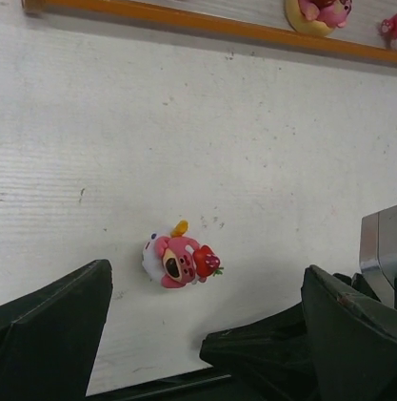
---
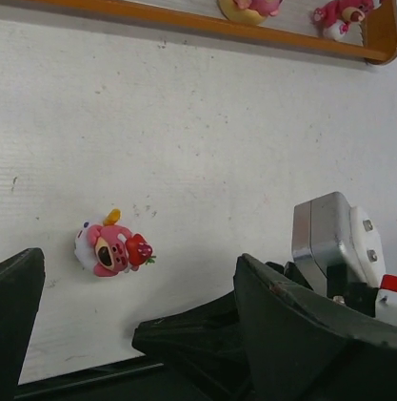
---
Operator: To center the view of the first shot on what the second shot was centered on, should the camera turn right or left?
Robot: Right.
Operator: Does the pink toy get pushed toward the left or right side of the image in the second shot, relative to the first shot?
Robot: Left.
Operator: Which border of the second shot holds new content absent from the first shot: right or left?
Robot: Right.
